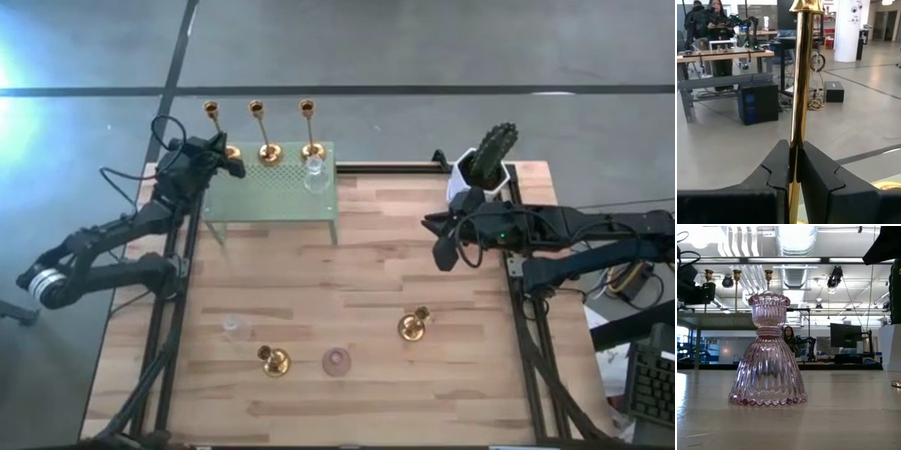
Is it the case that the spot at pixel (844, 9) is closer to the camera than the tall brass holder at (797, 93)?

No

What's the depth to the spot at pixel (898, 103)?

Roughly 3.08 m

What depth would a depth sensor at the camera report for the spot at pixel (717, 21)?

Roughly 2.52 m

